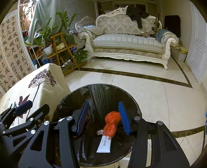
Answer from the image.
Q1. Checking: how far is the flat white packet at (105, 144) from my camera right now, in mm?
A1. 182 mm

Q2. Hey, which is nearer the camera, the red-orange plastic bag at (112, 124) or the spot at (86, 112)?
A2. the spot at (86, 112)

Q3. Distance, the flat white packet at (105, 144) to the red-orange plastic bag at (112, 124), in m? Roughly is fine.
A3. 0.07 m

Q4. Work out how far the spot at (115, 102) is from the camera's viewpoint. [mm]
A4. 277 mm

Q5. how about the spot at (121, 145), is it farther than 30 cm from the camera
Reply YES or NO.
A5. NO

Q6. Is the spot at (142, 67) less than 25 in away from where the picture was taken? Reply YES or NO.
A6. NO

